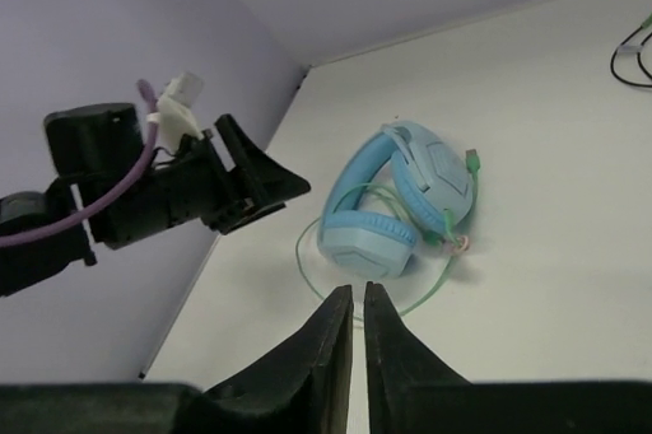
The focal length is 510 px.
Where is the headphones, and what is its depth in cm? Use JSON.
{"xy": [372, 245], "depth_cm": 48.6}
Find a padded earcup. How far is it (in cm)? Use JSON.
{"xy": [432, 218], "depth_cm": 49.4}
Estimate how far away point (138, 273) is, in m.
0.832
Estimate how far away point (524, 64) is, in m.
0.619
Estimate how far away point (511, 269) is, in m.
0.479
